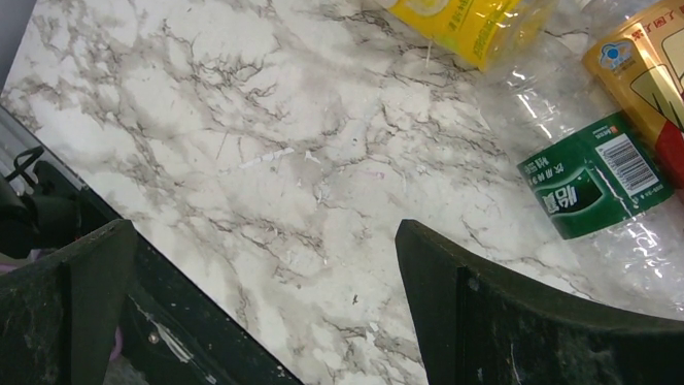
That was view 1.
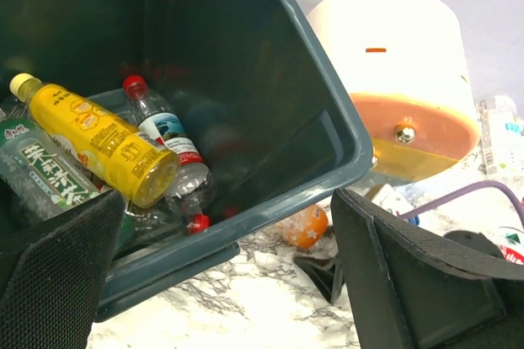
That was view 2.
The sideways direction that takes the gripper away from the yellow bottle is right.
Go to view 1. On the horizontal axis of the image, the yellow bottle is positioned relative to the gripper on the right.
